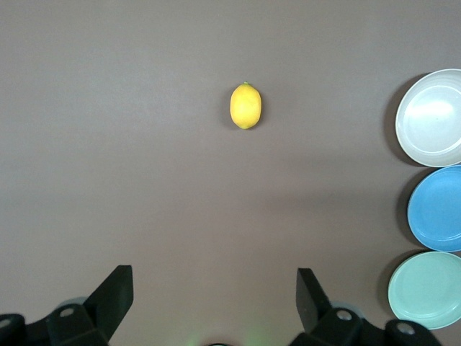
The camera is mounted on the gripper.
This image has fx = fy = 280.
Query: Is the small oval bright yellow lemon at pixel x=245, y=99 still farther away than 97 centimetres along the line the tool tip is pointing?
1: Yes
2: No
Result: 2
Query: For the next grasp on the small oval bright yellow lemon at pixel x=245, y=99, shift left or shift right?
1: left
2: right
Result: 2
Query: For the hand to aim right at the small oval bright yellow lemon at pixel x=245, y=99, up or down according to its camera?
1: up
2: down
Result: 1
